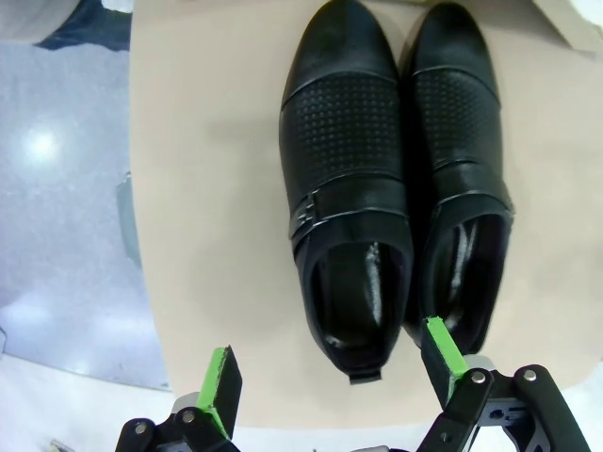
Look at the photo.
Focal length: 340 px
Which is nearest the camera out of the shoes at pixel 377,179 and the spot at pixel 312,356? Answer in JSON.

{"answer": "shoes at pixel 377,179"}

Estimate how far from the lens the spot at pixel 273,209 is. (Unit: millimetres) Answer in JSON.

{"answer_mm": 287}

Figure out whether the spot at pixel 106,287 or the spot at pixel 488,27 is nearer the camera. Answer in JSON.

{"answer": "spot at pixel 488,27"}

